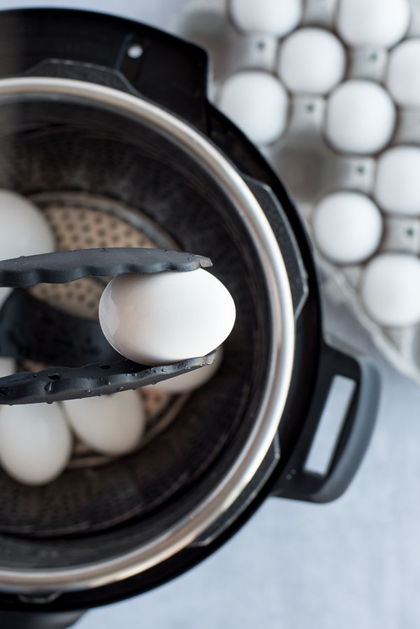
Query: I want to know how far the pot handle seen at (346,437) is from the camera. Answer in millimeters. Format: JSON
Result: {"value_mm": 533}
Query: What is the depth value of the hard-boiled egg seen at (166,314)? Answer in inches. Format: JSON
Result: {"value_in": 15.8}
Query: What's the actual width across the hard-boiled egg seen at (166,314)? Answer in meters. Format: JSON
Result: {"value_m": 0.039}
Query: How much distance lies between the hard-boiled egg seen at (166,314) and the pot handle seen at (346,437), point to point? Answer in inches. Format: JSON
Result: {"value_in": 7.0}
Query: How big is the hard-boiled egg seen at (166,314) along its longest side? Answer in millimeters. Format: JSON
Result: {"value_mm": 59}
